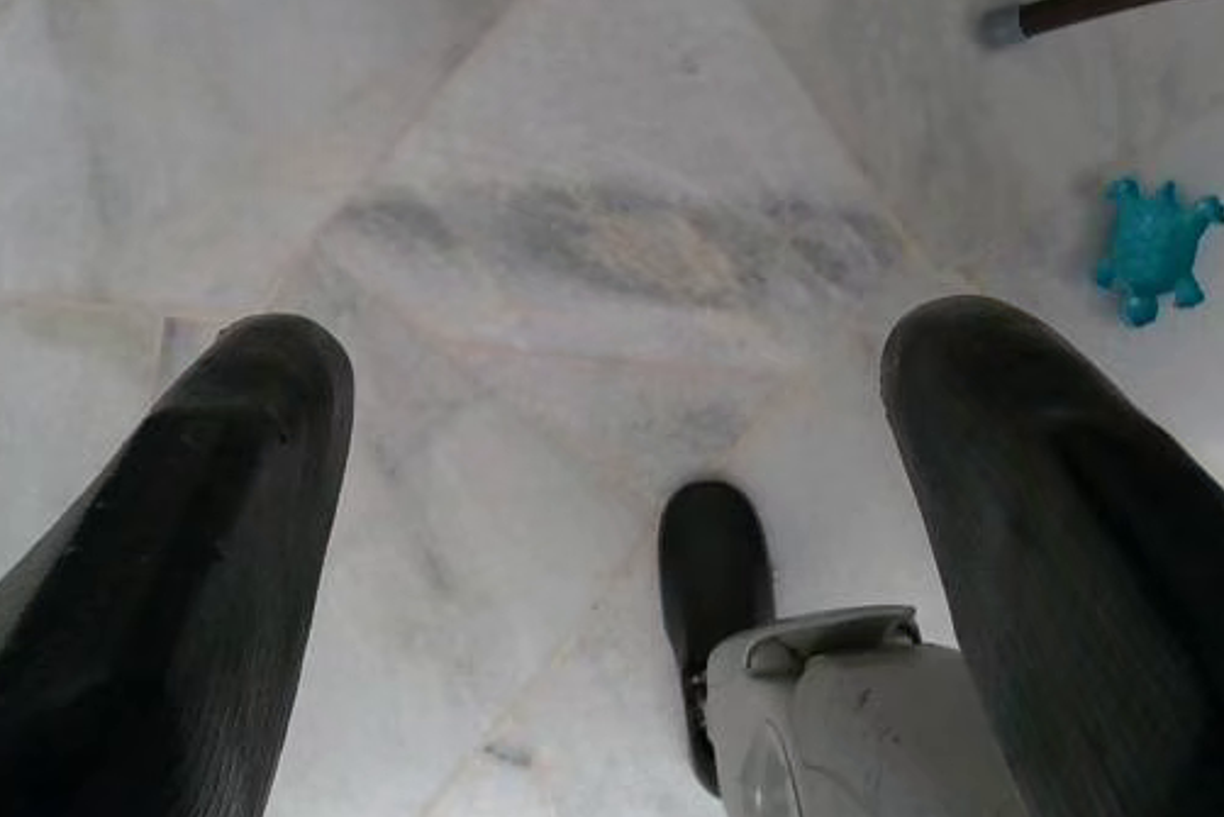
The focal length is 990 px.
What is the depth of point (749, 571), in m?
0.609
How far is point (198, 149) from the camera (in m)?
0.721
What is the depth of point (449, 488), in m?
0.667
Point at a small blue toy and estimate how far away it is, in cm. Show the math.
Location: (1161, 230)
Endpoints: (1151, 320), (1171, 180)
Apparent span = sqrt((1171 - 1151)^2 + (320 - 180)^2) = 141 px
Real span ≈ 8.8 cm
Distance from the camera = focal length * real span / apparent span = 990 * 8.8 / 141 = 61.8 cm
